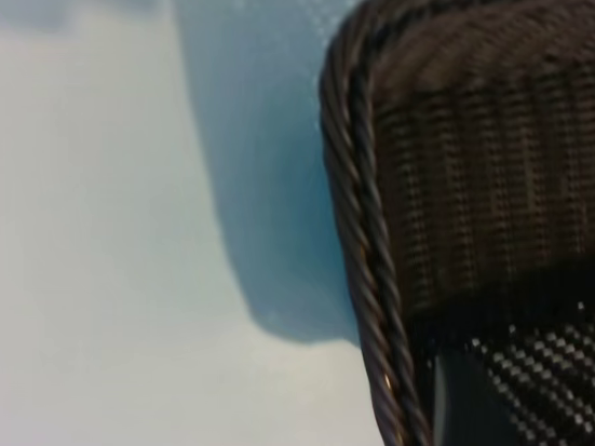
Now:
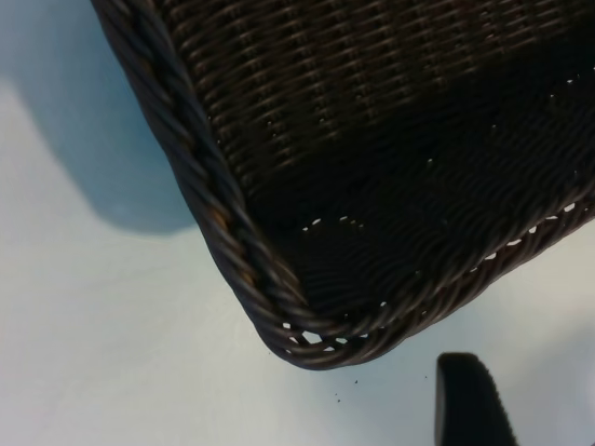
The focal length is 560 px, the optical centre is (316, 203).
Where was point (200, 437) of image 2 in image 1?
out of view
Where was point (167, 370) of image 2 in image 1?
out of view
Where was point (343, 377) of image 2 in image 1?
out of view
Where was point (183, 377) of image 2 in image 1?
out of view
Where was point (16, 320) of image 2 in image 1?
[176, 436]
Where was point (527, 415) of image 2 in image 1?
out of view
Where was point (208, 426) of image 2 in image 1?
out of view
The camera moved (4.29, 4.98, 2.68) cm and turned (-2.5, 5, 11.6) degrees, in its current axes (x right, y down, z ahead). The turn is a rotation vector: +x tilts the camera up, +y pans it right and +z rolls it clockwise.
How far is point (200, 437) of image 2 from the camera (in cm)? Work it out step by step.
Same point in image 1: out of view, so can't triangulate
Estimated depth ≈ 21.6 cm
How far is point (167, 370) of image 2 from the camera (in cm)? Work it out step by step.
Same point in image 1: out of view, so can't triangulate
Estimated depth ≈ 20.5 cm
